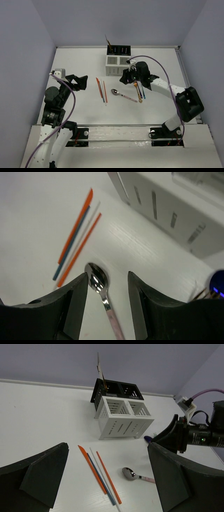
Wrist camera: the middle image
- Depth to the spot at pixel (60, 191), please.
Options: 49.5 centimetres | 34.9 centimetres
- 34.9 centimetres
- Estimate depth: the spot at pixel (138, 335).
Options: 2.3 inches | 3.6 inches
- 3.6 inches
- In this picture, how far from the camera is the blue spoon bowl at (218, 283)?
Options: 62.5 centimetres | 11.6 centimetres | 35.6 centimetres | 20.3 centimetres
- 20.3 centimetres
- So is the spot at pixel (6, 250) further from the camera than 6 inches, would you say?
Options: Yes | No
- Yes
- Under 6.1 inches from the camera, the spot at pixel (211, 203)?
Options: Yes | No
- Yes
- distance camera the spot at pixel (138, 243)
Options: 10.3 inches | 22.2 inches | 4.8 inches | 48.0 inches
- 10.3 inches
